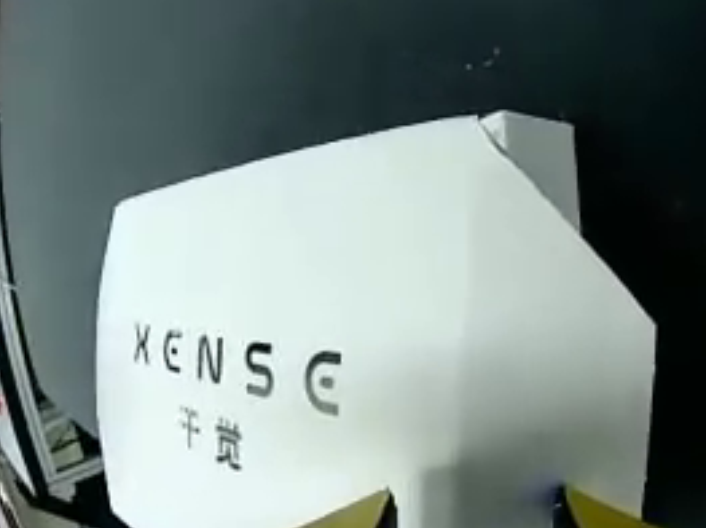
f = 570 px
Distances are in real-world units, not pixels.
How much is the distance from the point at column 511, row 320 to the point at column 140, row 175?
26.0 cm
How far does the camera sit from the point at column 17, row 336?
120.0 cm
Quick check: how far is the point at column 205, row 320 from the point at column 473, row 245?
10.6 cm
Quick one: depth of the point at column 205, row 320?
18.6 cm
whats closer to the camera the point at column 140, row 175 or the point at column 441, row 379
The point at column 441, row 379
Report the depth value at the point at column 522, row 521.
11.6 cm
